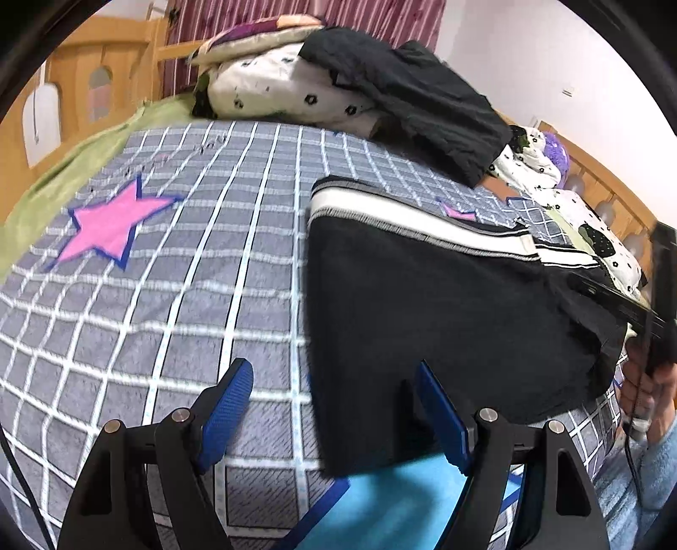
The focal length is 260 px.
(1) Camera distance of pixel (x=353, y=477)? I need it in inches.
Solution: 4.3 inches
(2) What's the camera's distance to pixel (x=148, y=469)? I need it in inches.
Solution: 3.3 inches
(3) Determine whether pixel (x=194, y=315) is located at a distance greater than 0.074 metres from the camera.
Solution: Yes
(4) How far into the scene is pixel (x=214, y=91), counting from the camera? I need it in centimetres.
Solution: 41.5 centimetres
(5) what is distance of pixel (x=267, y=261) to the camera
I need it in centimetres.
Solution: 20.2 centimetres
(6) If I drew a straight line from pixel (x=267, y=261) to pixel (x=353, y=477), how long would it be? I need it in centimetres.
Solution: 16.5 centimetres
